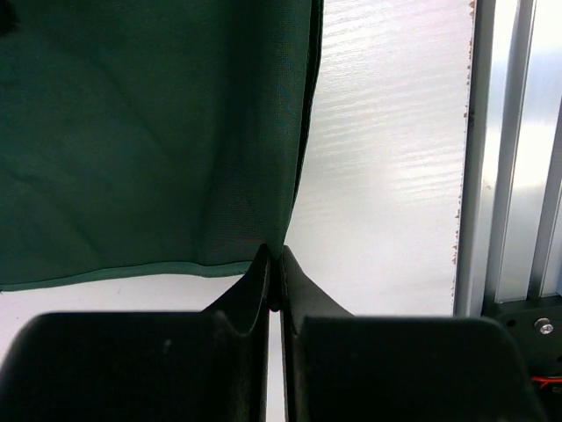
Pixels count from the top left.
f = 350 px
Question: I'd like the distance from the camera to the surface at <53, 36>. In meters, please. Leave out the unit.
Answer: 0.16

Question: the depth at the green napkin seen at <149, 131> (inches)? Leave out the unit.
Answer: 7

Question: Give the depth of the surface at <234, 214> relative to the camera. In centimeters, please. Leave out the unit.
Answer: 19

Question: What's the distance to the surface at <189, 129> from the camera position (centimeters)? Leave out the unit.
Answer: 18

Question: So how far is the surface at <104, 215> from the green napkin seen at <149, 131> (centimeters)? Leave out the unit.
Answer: 6

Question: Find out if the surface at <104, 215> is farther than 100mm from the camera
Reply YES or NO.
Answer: YES

